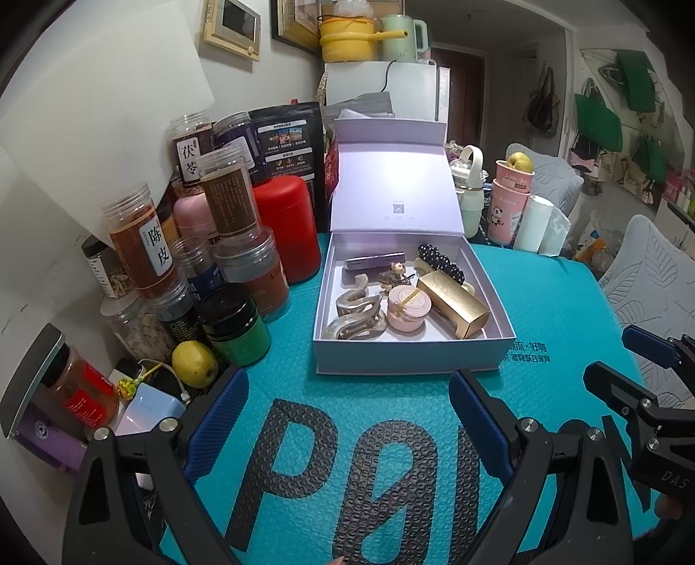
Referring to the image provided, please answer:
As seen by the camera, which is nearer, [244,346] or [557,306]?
[244,346]

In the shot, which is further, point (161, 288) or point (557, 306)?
point (557, 306)

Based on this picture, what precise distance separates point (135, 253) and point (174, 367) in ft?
0.437

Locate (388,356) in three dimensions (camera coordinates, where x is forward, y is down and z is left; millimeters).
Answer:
(265, 63, -44)

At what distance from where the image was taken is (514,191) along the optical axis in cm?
41.9

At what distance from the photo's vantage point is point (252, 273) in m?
0.305

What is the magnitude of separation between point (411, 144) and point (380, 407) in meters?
0.484

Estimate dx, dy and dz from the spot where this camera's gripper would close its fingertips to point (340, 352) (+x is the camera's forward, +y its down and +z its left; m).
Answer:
(0.134, 0.024, 0.005)

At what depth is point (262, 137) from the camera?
36.8 centimetres

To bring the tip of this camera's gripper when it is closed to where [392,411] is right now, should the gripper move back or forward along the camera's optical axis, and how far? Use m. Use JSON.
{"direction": "forward", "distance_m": 0.123}

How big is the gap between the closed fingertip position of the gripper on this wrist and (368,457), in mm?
149

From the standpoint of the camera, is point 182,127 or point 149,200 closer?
point 149,200

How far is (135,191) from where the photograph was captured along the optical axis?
0.602 ft

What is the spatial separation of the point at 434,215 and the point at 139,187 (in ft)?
1.377

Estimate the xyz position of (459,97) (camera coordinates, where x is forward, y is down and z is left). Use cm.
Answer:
(271.9, -273.7, -158.4)

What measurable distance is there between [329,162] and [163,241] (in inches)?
13.79

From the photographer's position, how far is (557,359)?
0.907ft

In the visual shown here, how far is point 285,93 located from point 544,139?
2141 millimetres

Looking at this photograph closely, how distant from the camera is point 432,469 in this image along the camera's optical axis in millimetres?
202

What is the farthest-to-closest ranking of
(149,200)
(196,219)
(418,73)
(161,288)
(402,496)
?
(418,73)
(196,219)
(161,288)
(149,200)
(402,496)

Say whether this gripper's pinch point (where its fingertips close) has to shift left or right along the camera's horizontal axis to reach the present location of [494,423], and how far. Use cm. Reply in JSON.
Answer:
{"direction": "right", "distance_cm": 4.8}

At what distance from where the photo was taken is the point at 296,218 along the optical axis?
1.167 feet

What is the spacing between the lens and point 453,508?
16.8 centimetres

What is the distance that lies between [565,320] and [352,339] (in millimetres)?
351

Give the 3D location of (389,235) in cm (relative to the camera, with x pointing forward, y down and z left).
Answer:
(41.7, -9.3, -7.0)

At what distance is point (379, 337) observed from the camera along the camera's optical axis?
1.069ft

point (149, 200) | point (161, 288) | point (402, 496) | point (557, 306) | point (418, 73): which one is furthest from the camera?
point (418, 73)
